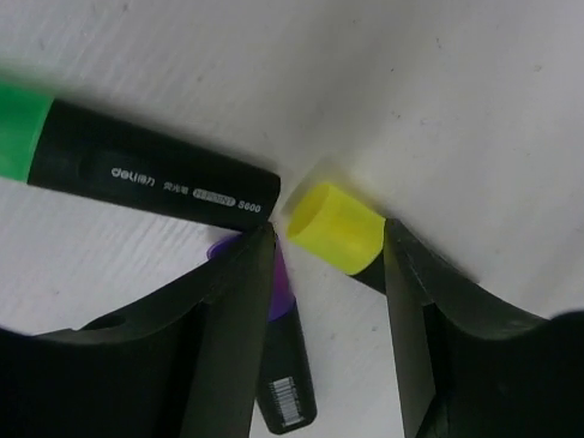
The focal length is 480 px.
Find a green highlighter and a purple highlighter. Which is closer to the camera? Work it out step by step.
Green highlighter: pixel (24, 135), depth ≈ 12.7 cm
Purple highlighter: pixel (286, 396), depth ≈ 20.1 cm
Comparison: 12.7 < 20.1
Closer: green highlighter
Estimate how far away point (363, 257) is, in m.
0.181
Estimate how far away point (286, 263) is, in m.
0.189
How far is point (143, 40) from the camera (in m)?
0.141
